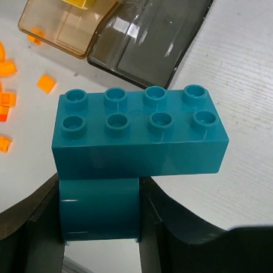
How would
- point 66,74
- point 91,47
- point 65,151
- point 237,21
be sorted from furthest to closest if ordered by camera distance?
point 66,74 > point 237,21 > point 91,47 > point 65,151

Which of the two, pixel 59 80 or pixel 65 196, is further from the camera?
pixel 59 80

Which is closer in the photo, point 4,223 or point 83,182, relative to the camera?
point 4,223

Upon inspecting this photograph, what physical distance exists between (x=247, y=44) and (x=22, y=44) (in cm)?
25.4

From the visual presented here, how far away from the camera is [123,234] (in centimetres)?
11.8

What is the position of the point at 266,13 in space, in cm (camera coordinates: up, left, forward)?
(12.2, -12.9, 30.5)

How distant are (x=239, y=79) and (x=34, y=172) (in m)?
0.26

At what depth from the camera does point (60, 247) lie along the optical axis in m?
0.12

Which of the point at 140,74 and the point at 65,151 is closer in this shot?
the point at 65,151

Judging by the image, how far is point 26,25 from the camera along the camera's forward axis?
1.144 feet

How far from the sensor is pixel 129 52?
1.082ft

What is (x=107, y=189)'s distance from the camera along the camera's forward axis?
4.53 inches

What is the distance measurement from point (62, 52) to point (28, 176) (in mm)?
155

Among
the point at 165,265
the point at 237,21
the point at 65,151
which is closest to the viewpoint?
the point at 165,265

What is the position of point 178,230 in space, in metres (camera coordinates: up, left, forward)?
(-0.024, -0.010, 0.076)

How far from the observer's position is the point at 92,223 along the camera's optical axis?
0.378ft

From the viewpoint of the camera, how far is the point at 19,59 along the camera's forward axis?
1.158 ft

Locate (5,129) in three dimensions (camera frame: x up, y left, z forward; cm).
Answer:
(0.9, 16.5, 36.1)

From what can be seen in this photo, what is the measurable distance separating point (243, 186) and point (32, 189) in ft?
0.80

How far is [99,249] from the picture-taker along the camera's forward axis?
0.35m

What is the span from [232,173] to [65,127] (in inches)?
9.60

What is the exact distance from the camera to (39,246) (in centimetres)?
8.3
